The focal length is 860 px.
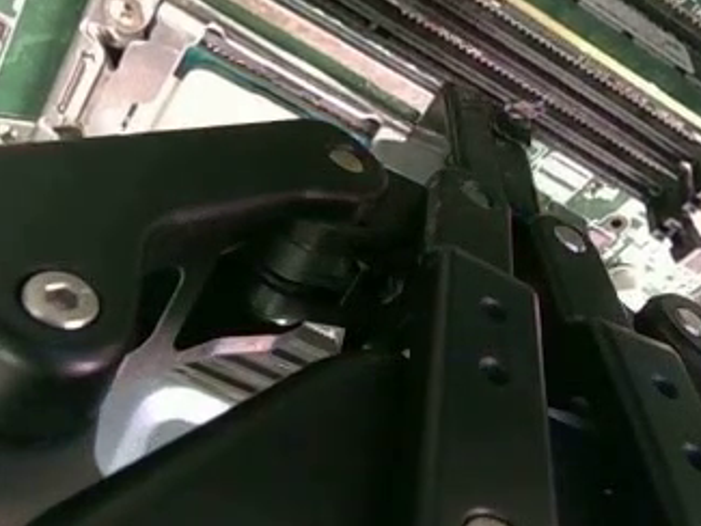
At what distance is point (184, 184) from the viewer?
0.302ft

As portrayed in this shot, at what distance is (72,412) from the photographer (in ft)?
0.239

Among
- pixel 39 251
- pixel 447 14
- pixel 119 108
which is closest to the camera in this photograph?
pixel 39 251

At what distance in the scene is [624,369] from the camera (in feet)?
0.301

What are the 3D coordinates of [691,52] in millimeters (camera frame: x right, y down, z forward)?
(61, -38, 147)

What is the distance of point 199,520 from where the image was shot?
0.066 meters

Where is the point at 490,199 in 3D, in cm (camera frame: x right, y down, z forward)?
(2.0, -0.9, 12.1)

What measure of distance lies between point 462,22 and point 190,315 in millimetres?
83

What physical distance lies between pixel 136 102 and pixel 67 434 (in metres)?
0.114

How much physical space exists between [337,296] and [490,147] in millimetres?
41

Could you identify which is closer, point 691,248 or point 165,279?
point 165,279

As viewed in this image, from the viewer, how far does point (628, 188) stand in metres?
0.176

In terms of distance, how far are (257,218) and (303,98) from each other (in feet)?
0.266

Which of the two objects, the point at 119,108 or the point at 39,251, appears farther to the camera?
the point at 119,108

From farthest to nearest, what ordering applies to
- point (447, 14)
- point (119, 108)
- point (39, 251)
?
point (119, 108), point (447, 14), point (39, 251)

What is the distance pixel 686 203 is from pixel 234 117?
93 millimetres

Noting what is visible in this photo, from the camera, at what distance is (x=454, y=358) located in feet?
0.268

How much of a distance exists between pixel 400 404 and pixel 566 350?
30 mm

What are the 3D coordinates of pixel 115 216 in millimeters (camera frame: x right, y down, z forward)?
(-22, -5, 84)

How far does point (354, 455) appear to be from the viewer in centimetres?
7.7

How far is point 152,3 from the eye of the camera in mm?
162

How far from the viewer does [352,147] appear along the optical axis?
0.114 meters

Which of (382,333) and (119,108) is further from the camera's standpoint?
(119,108)
